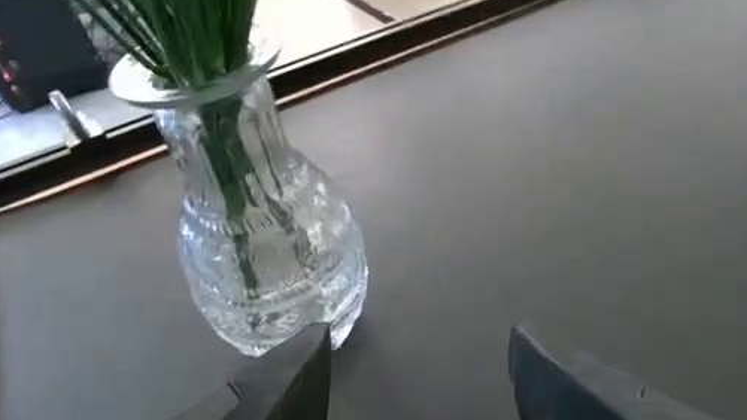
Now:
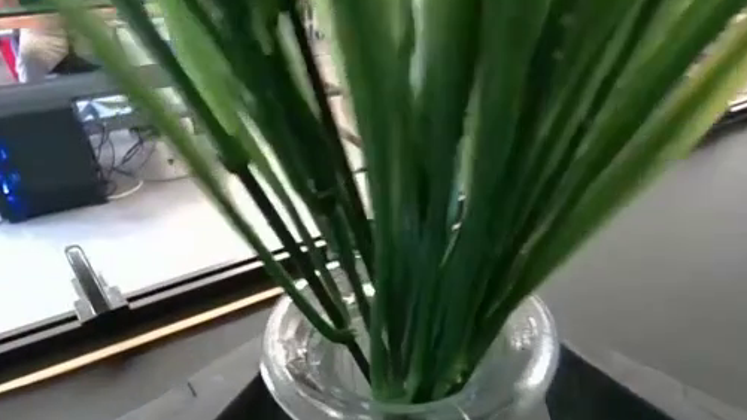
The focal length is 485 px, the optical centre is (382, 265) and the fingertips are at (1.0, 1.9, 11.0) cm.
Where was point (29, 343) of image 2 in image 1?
[32, 167]
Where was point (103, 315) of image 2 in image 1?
[85, 142]
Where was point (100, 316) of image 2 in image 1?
[83, 143]
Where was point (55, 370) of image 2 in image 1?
[58, 188]
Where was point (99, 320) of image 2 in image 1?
[82, 147]
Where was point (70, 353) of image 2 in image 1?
[67, 176]
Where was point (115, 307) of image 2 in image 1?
[93, 136]
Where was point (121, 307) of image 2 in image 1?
[98, 136]
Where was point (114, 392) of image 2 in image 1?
[105, 201]
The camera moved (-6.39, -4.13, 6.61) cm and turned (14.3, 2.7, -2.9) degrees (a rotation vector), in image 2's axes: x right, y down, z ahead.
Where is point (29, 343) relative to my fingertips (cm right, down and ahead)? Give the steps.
In image 1: (32, 167)
Lens distortion: small
With the camera's turn undone = (32, 167) rotated by (-14.3, -2.7, 2.9) degrees = (7, 270)
Shift in y = 270 - 343 = -73 px
Pixels from centre = 270 - 265 = 5 px
Depth = (focal length × move down - pixels from centre × move ahead) / shift = (485 × (-4.13) - 5 × 6.61) / (-73) = (-2003.05 - 33.05) / (-73) = -2036.1 / (-73) = 27.9 cm
Right of the camera ≈ -20.6 cm
Down from the camera ≈ 4.6 cm
From the fingertips = (right, down, depth) - fingertips = (-20.6, 4.6, 27.9) - (1.0, 1.9, 11.0) = (-21.6, 2.7, 16.9) cm
Between the fingers? no
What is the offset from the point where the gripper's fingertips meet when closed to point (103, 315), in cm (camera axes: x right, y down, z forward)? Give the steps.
In image 1: (85, 142)
Lens distortion: small
With the camera's turn undone = (85, 142) rotated by (-14.3, -2.7, 2.9) degrees = (67, 249)
Shift in y = 249 - 315 = -66 px
Pixels from centre = 249 - 265 = -16 px
Depth = (focal length × move down - pixels from centre × move ahead) / shift = (485 × (-4.13) - (-16) × 6.61) / (-66) = (-2003.05 - (-105.76)) / (-66) = -1897.29 / (-66) = 28.7 cm
Right of the camera ≈ -16.7 cm
Down from the camera ≈ 3.0 cm
From the fingertips = (right, down, depth) - fingertips = (-16.7, 3.0, 28.7) - (1.0, 1.9, 11.0) = (-17.7, 1.1, 17.7) cm
Between the fingers? no
